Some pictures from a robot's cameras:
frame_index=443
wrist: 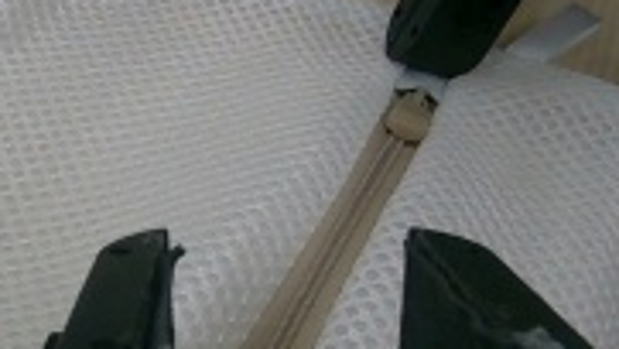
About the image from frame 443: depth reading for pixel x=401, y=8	214 mm.
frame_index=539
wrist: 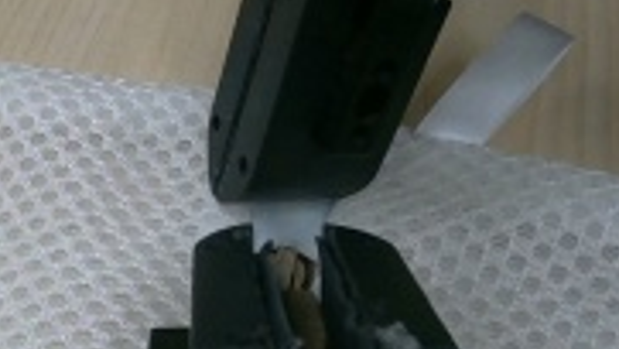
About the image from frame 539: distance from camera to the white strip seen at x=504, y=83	131 mm.
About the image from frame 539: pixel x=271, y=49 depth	101 mm.
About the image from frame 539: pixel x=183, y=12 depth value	153 mm.
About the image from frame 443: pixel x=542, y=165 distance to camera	198 mm.
